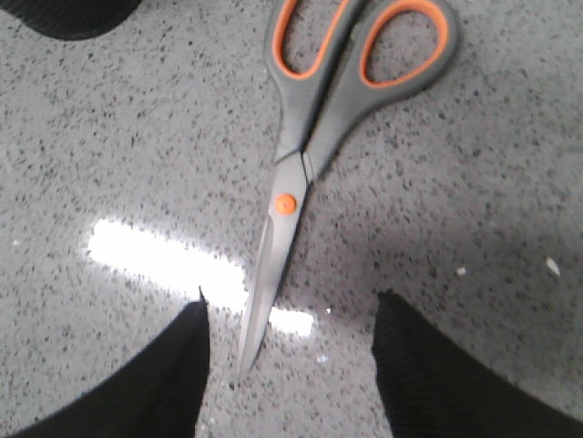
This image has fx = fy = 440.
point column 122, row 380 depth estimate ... 8 cm
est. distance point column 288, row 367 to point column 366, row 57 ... 14 cm
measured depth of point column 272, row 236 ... 20 cm
